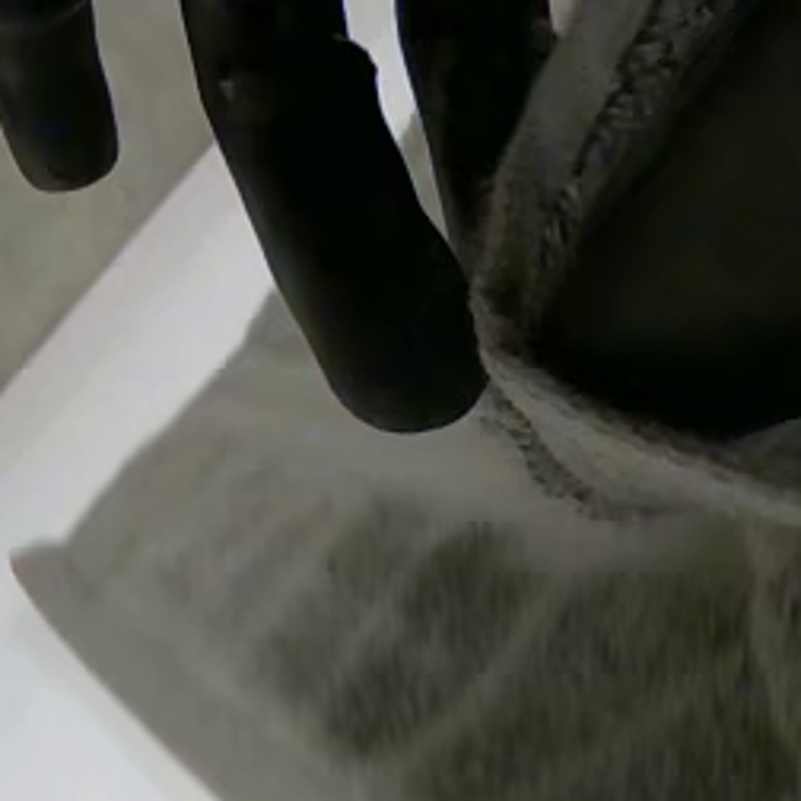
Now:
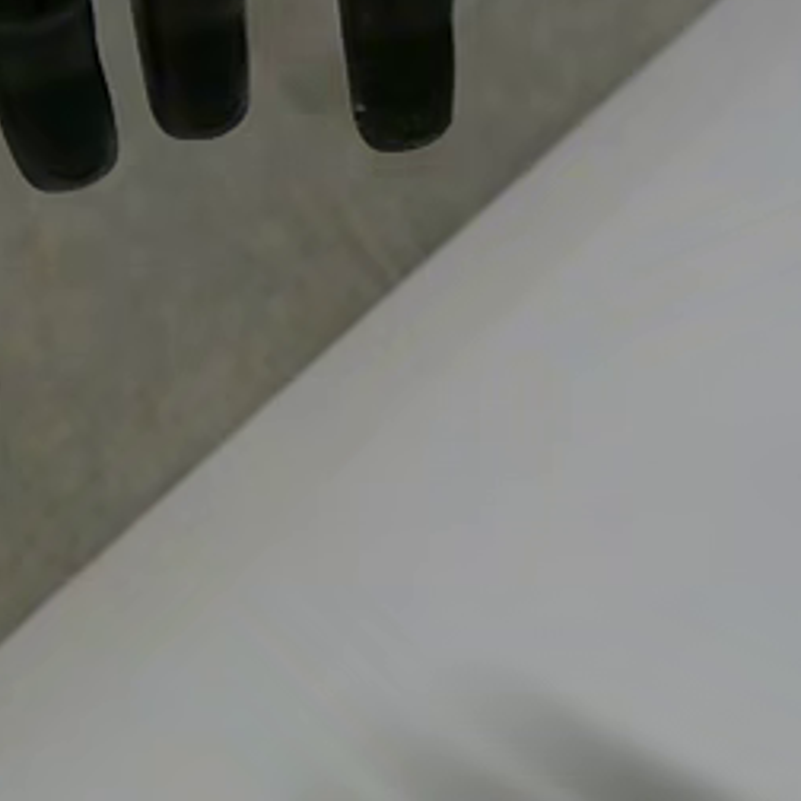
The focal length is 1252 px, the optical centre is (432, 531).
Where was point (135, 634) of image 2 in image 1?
[8, 476]
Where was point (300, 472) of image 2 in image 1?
[152, 297]
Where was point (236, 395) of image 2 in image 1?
[100, 233]
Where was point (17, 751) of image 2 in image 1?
out of view
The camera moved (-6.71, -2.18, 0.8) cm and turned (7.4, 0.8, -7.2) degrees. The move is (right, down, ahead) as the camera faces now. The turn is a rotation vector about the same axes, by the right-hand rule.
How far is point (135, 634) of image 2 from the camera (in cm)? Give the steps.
In image 1: (8, 476)
Lens distortion: small
With the camera's turn undone = (8, 476) rotated by (-7.4, -0.8, 7.2) degrees = (-11, 583)
Shift in x = -11 - 135 = -146 px
Pixels from centre = -11 - 432 = -443 px
Depth = (focal length · move right - pixels from centre · move ahead) / shift = (1252 · (-6.71) - (-443) · 0.8) / (-146) = (-8400.92 - (-354.4)) / (-146) = -8046.52 / (-146) = 55.1 cm
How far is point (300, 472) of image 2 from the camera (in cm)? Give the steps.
In image 1: (152, 297)
Lens distortion: small
With the camera's turn undone = (152, 297) rotated by (-7.4, -0.8, 7.2) degrees = (160, 427)
Shift in x = 160 - 300 = -140 px
Pixels from centre = 160 - 432 = -272 px
Depth = (focal length · move right - pixels from centre · move ahead) / shift = (1252 · (-6.71) - (-272) · 0.8) / (-140) = (-8400.92 - (-217.6)) / (-140) = -8183.32 / (-140) = 58.5 cm
